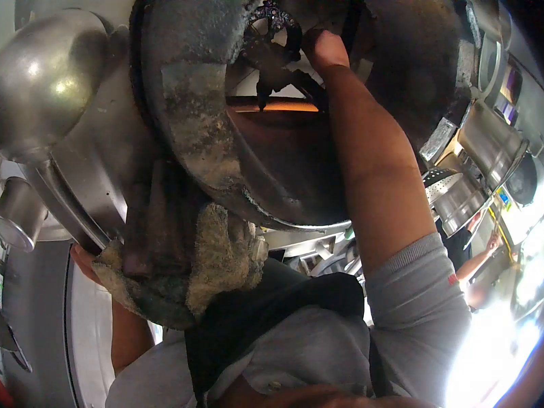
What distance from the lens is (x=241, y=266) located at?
0.203 m

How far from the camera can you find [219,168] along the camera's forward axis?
5.96 inches

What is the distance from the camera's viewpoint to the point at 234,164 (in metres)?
0.156

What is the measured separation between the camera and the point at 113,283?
149 mm

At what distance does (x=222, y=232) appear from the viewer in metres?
0.202

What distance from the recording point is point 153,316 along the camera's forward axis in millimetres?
168

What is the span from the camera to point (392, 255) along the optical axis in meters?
0.167

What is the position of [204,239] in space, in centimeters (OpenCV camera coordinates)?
(-6.0, 3.2, 18.0)

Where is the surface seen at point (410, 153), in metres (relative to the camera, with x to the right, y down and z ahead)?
(0.169, -0.056, 0.205)

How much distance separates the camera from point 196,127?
4.84 inches

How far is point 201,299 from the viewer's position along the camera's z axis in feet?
0.644
